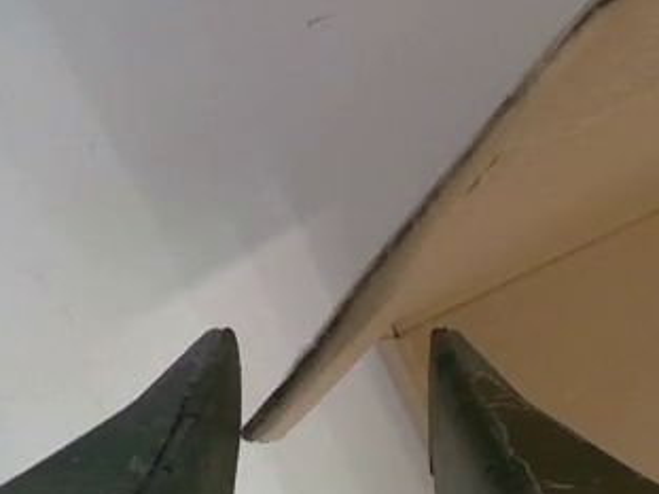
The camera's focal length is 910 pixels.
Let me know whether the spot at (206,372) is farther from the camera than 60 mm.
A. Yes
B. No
A
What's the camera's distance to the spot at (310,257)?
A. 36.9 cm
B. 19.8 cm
A
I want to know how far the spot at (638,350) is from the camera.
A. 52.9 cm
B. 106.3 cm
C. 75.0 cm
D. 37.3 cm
D
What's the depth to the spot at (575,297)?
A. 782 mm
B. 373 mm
B
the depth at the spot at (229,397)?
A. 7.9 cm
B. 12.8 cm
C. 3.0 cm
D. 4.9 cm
B
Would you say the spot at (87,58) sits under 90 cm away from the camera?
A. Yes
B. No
A
